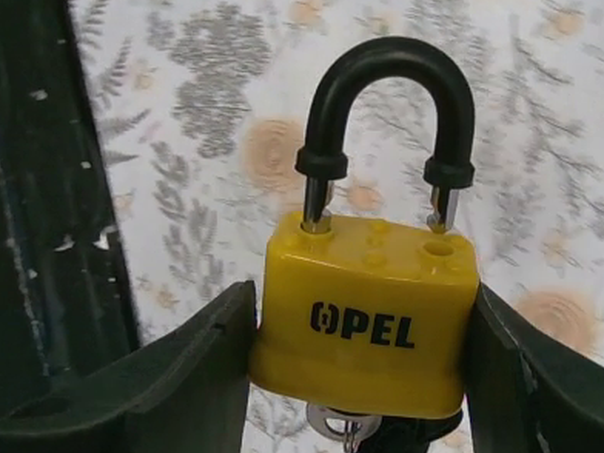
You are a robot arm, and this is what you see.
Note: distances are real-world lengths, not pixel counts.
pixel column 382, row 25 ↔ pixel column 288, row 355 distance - 22.7 centimetres
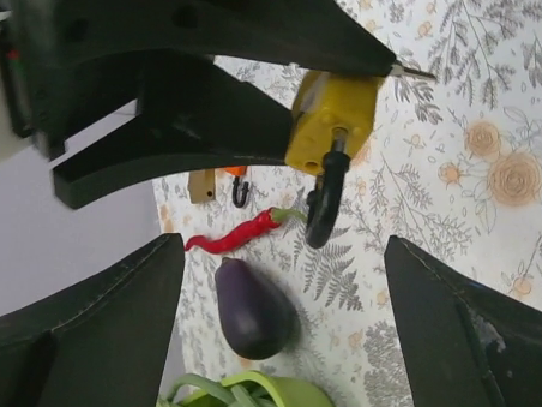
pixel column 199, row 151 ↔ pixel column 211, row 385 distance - 37.7 centimetres
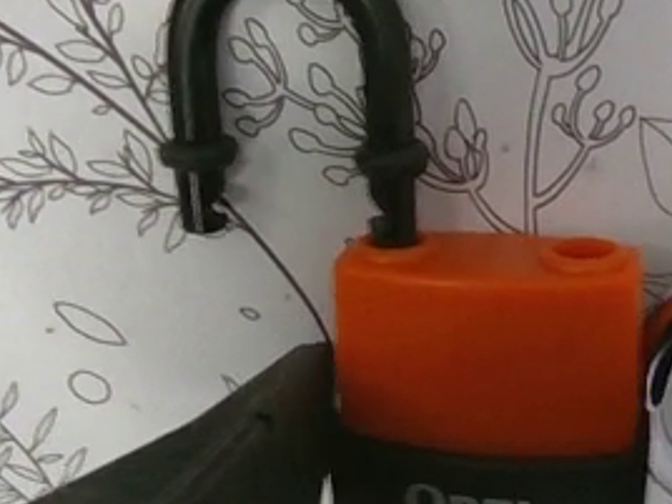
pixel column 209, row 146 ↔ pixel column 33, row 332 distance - 4.6 centimetres
